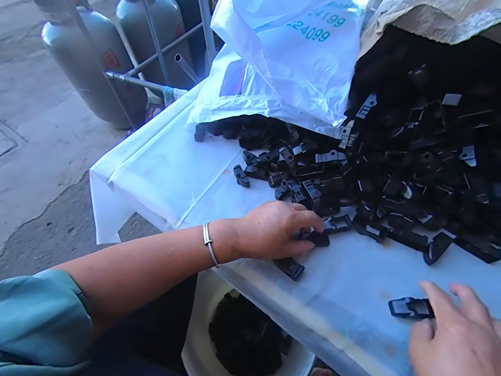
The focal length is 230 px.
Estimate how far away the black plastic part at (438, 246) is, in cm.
32.7
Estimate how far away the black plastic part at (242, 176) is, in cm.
42.1
